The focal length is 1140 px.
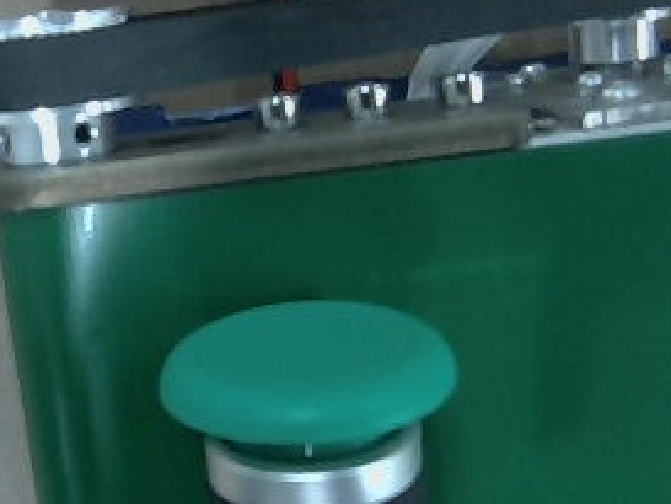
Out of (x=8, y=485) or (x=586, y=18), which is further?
(x=8, y=485)

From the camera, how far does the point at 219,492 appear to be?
164 millimetres

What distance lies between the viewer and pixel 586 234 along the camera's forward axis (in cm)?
18.0

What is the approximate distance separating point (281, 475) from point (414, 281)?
3.7cm

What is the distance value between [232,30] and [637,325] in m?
0.08

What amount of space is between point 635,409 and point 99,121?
0.10 metres

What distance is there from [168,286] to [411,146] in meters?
0.04

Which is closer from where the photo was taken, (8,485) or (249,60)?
(249,60)

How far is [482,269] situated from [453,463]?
1.27 inches

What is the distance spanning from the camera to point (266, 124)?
169 mm

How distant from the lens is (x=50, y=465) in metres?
0.17

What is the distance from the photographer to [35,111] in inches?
6.12

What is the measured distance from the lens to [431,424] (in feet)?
0.60

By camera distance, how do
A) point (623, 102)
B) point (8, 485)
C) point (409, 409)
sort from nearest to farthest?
point (409, 409)
point (623, 102)
point (8, 485)

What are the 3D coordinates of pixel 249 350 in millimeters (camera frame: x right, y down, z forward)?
(-12, 14, 165)

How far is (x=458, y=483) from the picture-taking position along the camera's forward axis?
0.19 metres

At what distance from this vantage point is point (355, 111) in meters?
0.17

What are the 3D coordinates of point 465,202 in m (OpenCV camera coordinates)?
(0.019, -0.007, 0.173)

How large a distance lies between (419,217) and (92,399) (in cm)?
5.6

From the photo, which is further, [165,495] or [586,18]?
[586,18]

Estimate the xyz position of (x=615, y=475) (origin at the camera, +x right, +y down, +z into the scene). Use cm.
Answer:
(4.5, 3.6, 19.3)

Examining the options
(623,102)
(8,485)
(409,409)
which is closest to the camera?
(409,409)

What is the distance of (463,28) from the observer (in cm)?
18.5
